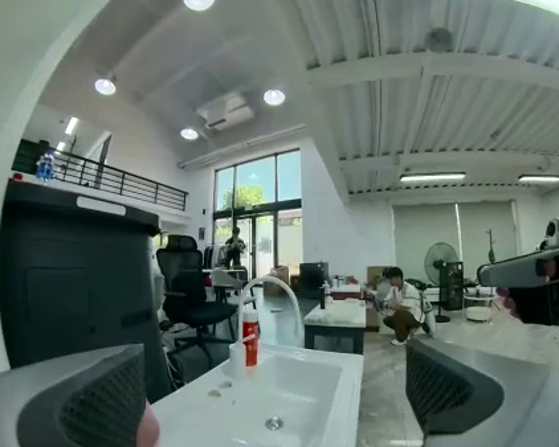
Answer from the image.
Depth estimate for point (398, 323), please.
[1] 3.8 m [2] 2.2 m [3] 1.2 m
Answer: [2] 2.2 m
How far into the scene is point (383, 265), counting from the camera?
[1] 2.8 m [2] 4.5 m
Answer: [2] 4.5 m
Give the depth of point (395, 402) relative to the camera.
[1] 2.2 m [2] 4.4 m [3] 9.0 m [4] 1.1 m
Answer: [4] 1.1 m
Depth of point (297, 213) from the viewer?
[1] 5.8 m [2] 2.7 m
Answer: [1] 5.8 m
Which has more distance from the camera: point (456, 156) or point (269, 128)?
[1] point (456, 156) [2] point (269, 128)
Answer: [2] point (269, 128)
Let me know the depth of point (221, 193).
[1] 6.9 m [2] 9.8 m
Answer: [1] 6.9 m
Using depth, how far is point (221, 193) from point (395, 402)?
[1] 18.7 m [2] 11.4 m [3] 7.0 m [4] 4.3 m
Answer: [3] 7.0 m
